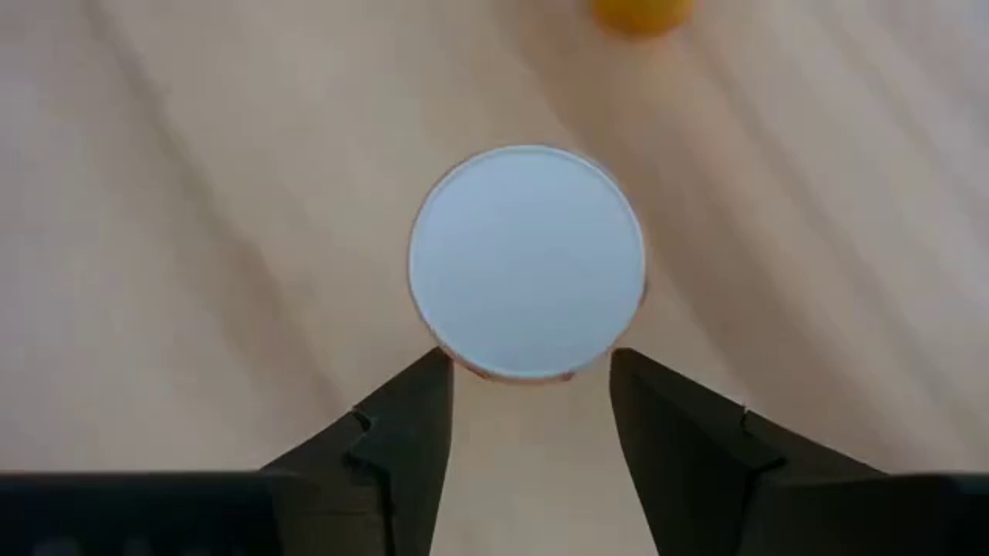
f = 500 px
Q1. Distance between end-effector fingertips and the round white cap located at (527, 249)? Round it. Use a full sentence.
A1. The round white cap located at (527, 249) is located 0.03 metres from the end effector's fingertips.

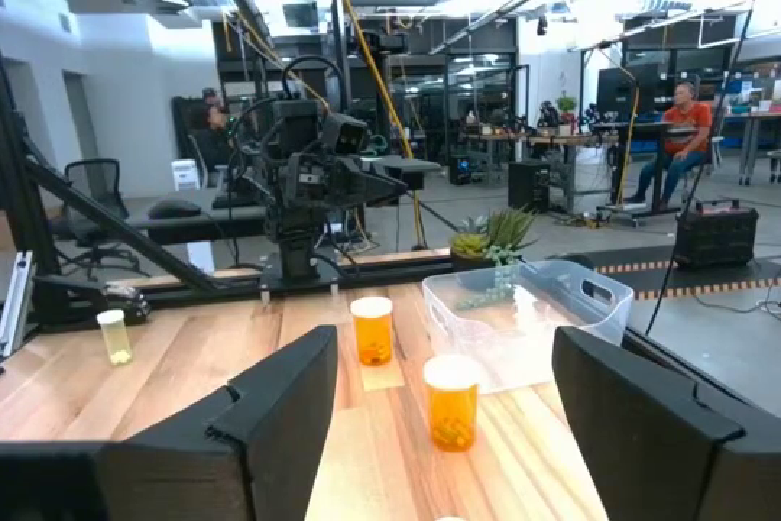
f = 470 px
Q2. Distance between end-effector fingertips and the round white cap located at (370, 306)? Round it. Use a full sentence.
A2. The round white cap located at (370, 306) is located 0.41 metres from the end effector's fingertips.

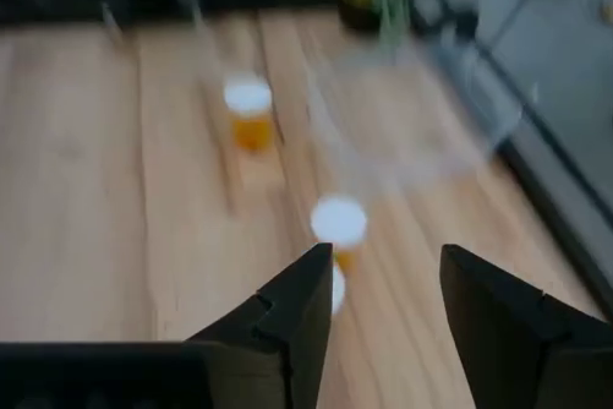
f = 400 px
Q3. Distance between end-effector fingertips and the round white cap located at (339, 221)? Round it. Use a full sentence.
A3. The round white cap located at (339, 221) is located 0.21 metres from the end effector's fingertips.

